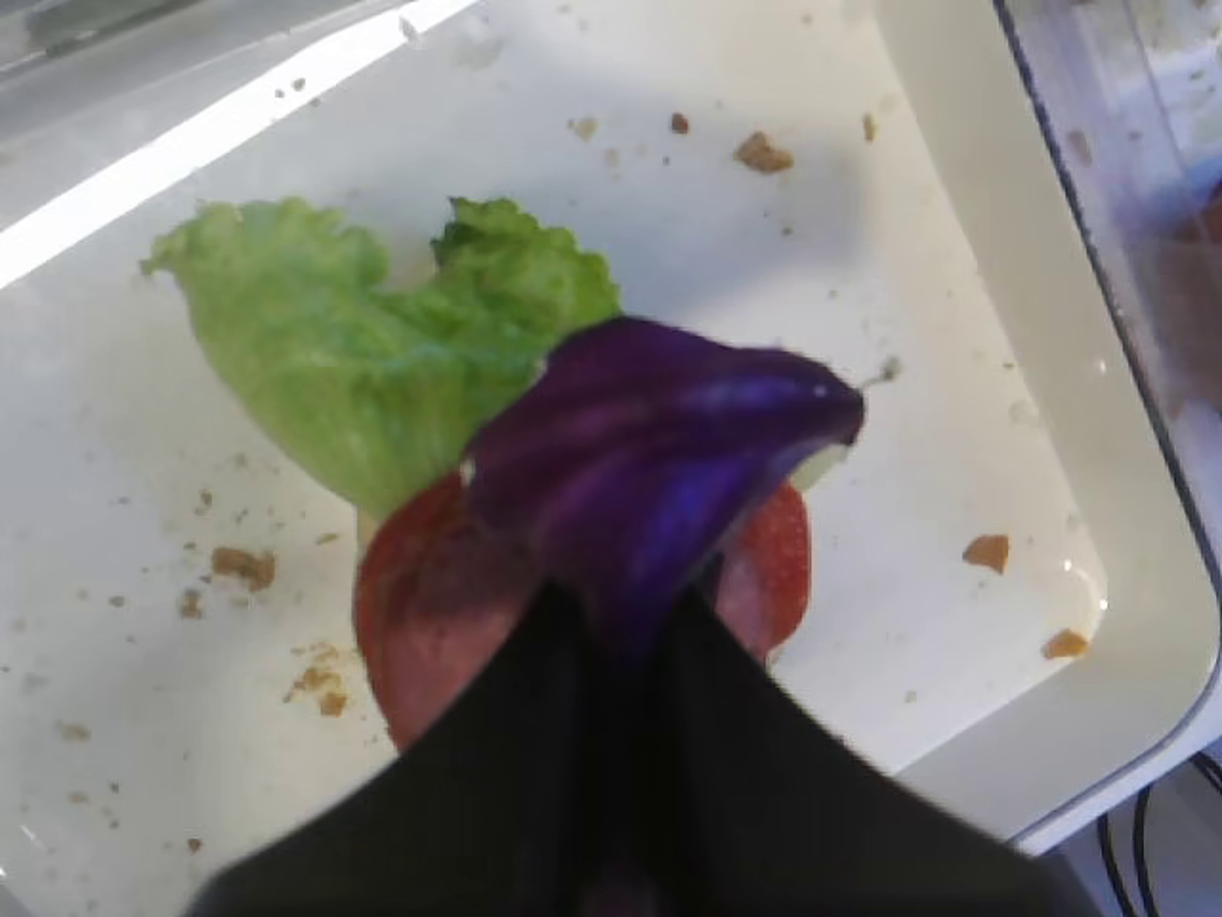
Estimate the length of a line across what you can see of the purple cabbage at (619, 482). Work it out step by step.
True span ≈ 3.7 cm
Edge pixels: (540, 563), (751, 349)
Span in the image = √((751 − 540)² + (563 − 349)²) = 301 px
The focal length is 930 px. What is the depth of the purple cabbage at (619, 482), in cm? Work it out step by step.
Distance = focal length × true span ÷ span in the image = 930 × 3.7 ÷ 301 = 11.4 cm
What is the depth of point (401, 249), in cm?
17.1
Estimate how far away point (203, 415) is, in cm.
17.2
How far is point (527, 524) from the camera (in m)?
0.12
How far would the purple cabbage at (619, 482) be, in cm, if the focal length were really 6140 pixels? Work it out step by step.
Distance = focal length × true span ÷ span in the image = 6140 × 3.7 ÷ 301 = 75.5 cm
